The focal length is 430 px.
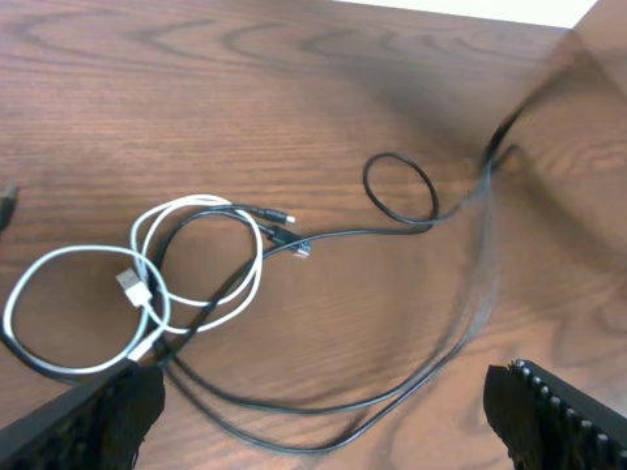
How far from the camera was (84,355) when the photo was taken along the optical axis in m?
0.294

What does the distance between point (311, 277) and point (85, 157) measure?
220 millimetres

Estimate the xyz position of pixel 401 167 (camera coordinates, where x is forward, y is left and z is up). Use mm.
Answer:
(497, -104, 79)

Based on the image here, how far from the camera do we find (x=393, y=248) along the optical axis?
0.434m

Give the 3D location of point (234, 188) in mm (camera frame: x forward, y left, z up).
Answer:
(404, 74, 44)

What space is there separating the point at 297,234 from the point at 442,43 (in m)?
0.469

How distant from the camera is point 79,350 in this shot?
295mm

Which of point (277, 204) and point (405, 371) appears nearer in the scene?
point (405, 371)

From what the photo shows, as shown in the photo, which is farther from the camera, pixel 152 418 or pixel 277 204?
pixel 277 204

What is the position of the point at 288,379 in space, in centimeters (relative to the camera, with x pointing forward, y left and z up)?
(33.4, 2.0, -11.3)

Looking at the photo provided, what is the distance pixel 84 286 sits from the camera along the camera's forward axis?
316 millimetres

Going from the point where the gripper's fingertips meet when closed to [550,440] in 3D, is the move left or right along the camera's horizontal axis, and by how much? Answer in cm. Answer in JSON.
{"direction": "right", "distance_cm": 3.9}

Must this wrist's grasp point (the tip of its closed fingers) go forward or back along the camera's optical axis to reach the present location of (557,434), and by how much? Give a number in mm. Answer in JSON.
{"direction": "back", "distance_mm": 26}

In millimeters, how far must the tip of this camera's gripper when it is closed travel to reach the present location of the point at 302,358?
260

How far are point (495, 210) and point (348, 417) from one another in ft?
1.060

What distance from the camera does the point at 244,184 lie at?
0.409 m

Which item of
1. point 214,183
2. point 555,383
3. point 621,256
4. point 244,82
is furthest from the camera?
point 621,256

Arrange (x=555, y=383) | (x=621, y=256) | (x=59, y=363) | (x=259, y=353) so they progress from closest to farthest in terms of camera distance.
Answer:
1. (x=555, y=383)
2. (x=59, y=363)
3. (x=259, y=353)
4. (x=621, y=256)

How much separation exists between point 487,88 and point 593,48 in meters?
0.413

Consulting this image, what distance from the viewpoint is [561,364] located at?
0.435m

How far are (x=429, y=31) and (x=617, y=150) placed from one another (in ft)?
1.262

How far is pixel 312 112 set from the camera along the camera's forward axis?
492 mm

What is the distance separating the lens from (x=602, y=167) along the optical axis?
2.179ft

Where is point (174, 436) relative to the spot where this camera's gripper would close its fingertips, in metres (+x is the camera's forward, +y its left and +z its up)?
(0.194, 0.096, -0.103)

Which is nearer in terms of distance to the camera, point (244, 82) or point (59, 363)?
point (59, 363)

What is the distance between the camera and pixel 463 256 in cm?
46.3

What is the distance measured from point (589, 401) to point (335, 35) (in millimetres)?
595
